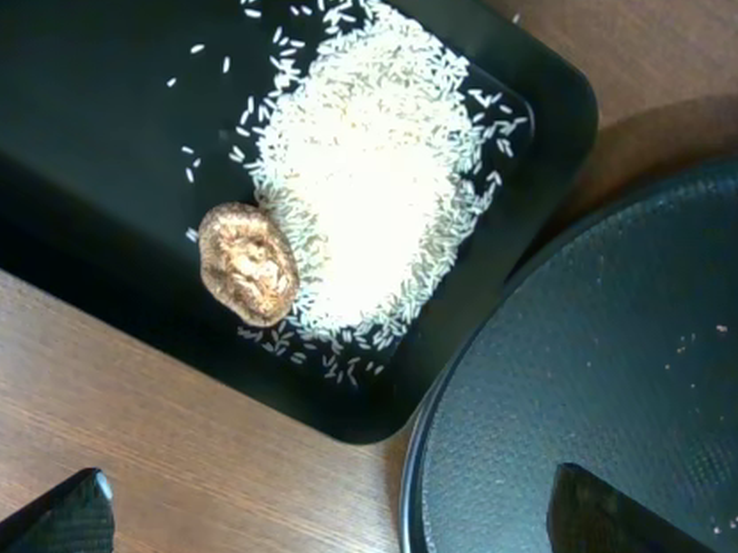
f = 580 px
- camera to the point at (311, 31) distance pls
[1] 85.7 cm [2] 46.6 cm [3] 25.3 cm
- 3
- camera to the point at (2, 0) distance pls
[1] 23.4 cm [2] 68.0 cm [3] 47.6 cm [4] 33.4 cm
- 1
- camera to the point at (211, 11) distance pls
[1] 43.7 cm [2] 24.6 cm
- 2
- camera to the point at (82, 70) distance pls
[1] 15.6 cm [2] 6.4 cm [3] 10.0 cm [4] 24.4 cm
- 4
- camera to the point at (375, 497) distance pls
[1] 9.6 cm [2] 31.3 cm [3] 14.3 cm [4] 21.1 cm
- 2
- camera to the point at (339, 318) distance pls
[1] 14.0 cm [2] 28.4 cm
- 2
